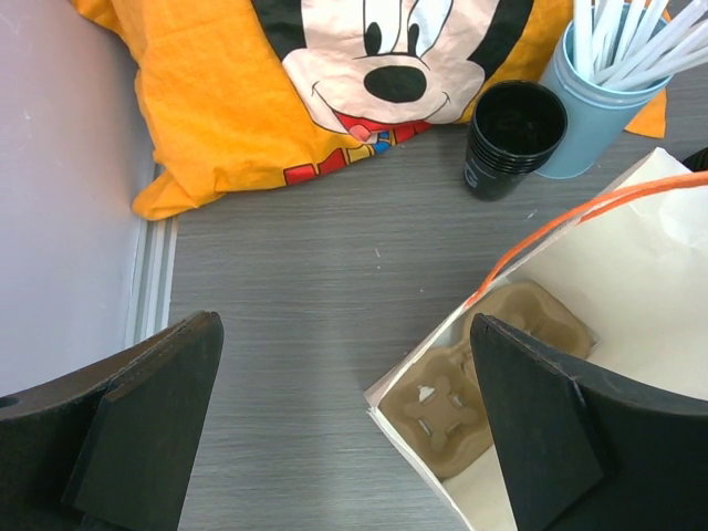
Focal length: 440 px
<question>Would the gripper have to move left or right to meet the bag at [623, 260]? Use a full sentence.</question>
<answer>The bag at [623, 260] is positioned to the gripper's right.</answer>
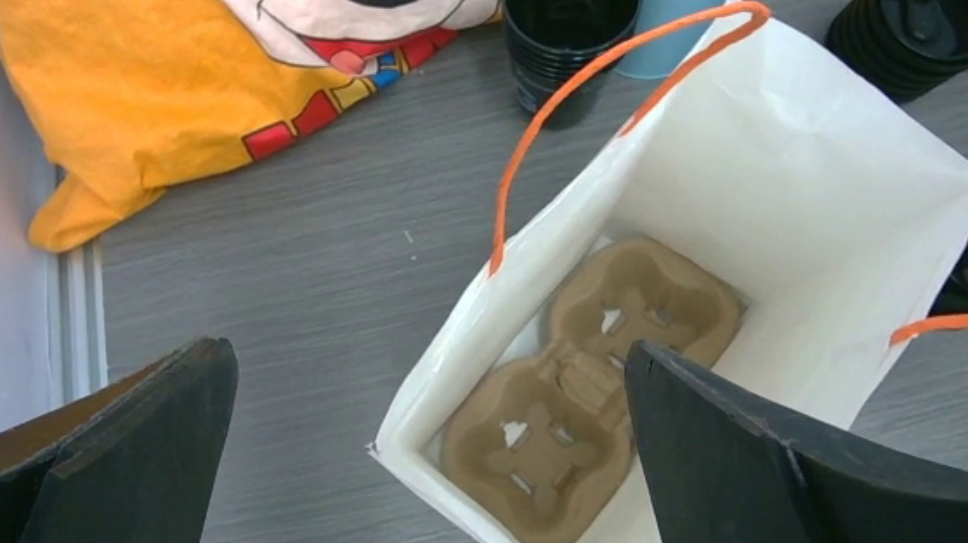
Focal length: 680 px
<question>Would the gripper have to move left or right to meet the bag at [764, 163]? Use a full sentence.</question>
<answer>The bag at [764, 163] is positioned to the gripper's right.</answer>
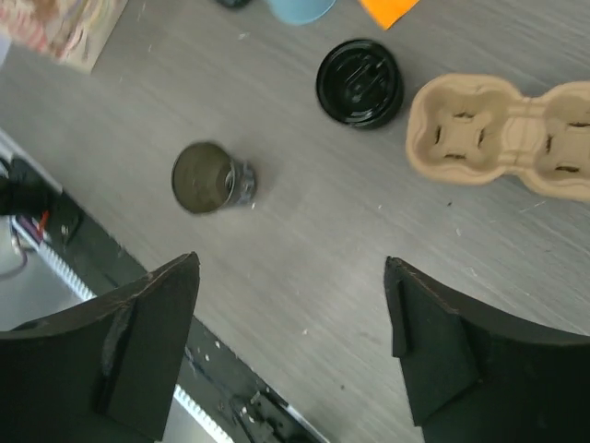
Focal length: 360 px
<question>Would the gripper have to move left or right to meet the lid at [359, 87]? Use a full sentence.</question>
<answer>The lid at [359, 87] is positioned to the gripper's right.</answer>
